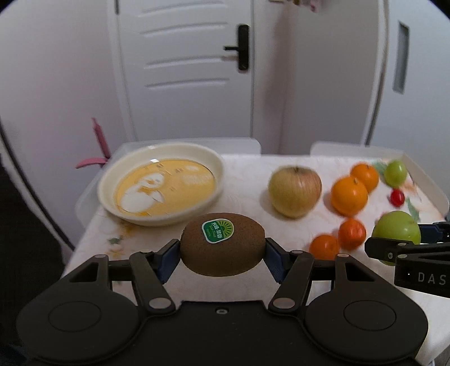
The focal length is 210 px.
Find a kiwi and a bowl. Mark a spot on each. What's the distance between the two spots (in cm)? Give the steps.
Kiwi: at (221, 244), depth: about 12.1 cm
Bowl: at (196, 153), depth: about 36.9 cm
Difference across the image: about 11.4 cm
Depth difference = 36.9 - 12.1 = 24.8 cm
Distance = sqrt(difference across the image^2 + depth difference^2) = sqrt(11.4^2 + 24.8^2) = 27.3 cm
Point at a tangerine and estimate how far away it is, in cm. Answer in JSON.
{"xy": [349, 193], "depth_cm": 24.9}
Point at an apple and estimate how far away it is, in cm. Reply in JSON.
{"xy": [396, 172], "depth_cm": 30.1}
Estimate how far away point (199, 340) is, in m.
0.05
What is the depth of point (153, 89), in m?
1.08
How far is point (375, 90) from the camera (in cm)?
35.1
